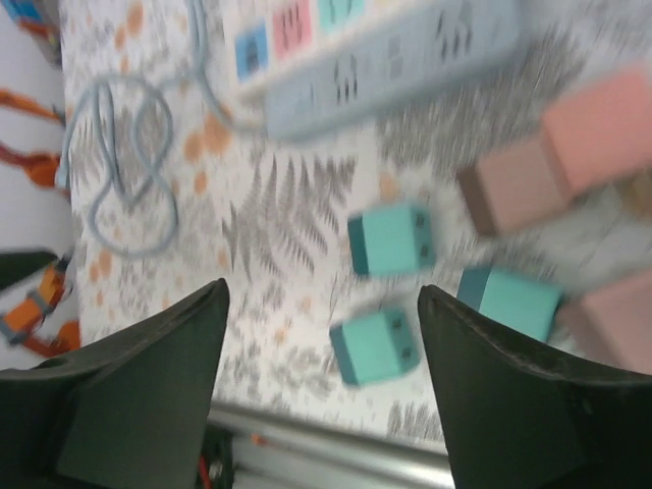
How wide must the gripper open to fit around the teal plug at pixel 374,345?

Approx. 5.0 cm

closer one? the grey-blue power strip at pixel 446,43 / the white power strip at pixel 329,63

The grey-blue power strip

